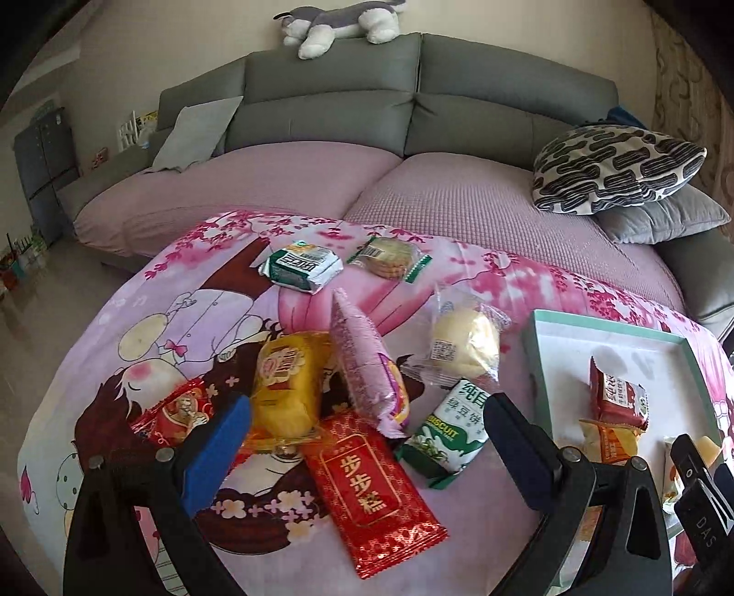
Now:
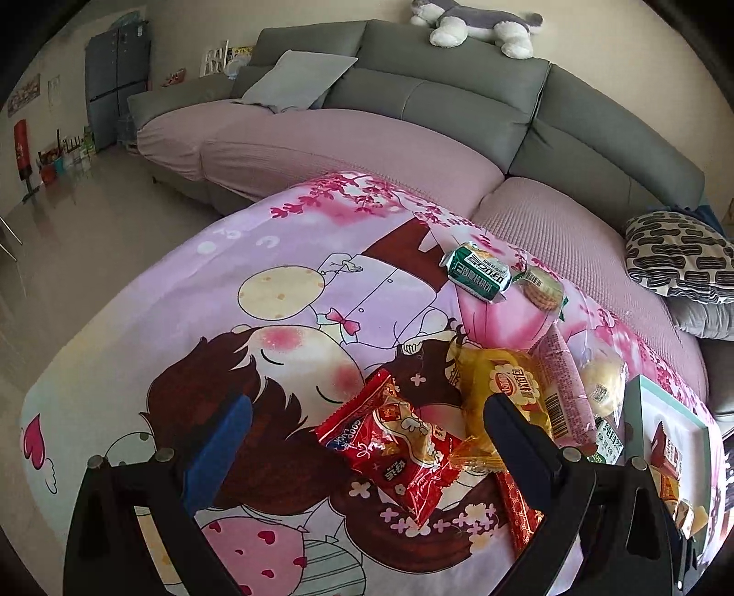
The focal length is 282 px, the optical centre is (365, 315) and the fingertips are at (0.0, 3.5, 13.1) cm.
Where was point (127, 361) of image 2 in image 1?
[65, 412]
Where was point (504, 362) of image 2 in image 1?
[284, 347]
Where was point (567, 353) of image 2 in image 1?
[354, 318]
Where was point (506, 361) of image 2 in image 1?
[286, 345]
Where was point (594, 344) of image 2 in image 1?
[444, 296]
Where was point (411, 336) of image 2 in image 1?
[226, 345]
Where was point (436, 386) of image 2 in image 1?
[248, 383]
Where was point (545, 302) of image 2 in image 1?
[390, 270]
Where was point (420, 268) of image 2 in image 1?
[245, 284]
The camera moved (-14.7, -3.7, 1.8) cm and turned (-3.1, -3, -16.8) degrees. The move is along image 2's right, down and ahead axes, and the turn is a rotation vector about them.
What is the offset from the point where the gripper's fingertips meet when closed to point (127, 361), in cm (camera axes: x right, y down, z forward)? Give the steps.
Match in image 1: (65, 412)
Lens distortion: too large to triangulate
Depth ≈ 15.5 cm
Right of the camera ≈ -18.1 cm
Down from the camera ≈ 3.4 cm
Offset = (right, down, depth) - fingertips = (-18.1, 3.4, 15.5) - (0.0, 3.5, 13.1) = (-18.1, -0.1, 2.4) cm
Would the fingertips close on that exact spot? no
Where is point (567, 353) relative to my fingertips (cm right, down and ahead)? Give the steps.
Match in image 1: (354, 318)
Lens distortion: too large to triangulate
Depth ≈ 17.1 cm
Right of the camera ≈ 15.1 cm
Down from the camera ≈ 2.8 cm
Offset = (right, down, depth) - fingertips = (15.1, 2.8, 17.1) - (0.0, 3.5, 13.1) = (15.1, -0.7, 4.0) cm
Would the fingertips close on that exact spot? no
